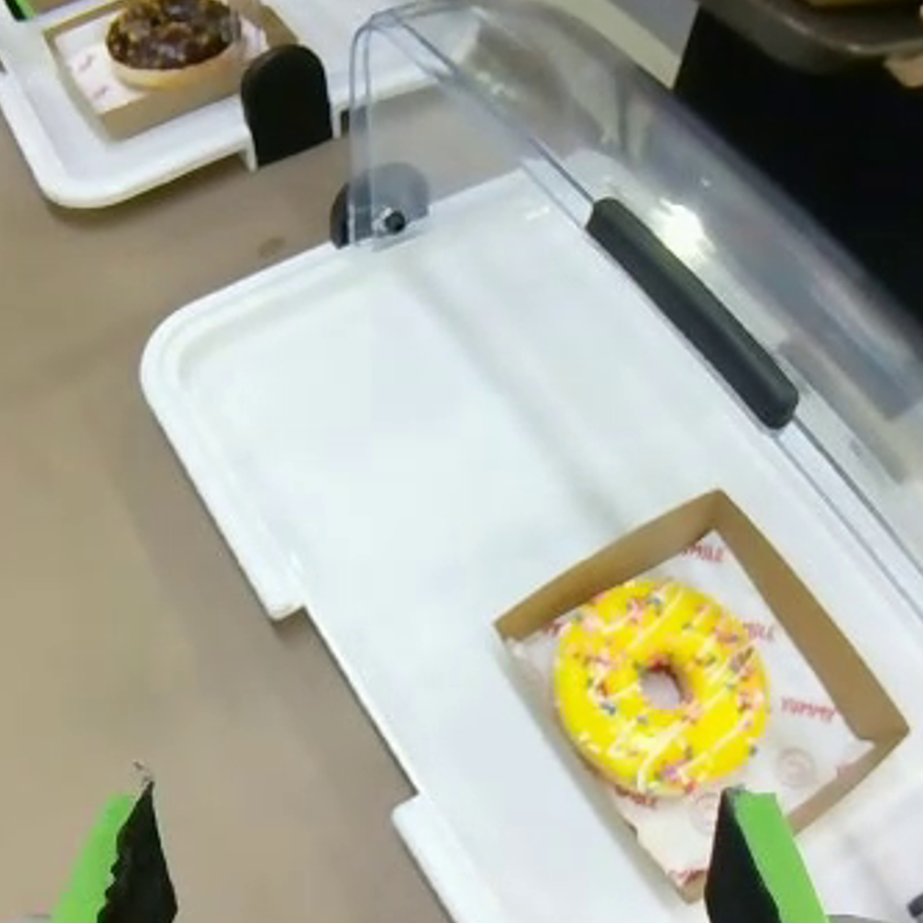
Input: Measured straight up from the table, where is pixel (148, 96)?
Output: Its height is 27 mm.
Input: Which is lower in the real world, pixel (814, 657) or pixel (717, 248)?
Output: Pixel (814, 657) is lower.
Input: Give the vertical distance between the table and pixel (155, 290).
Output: It's 0 mm up.
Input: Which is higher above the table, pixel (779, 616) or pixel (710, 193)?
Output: It's pixel (710, 193).
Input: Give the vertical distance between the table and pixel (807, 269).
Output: Its height is 179 mm.
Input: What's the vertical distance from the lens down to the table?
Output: The camera is at 423 mm.
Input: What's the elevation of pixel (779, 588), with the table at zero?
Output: It's 25 mm up.
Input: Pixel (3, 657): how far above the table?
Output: Its height is 0 mm.
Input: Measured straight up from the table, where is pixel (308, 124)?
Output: Its height is 19 mm.
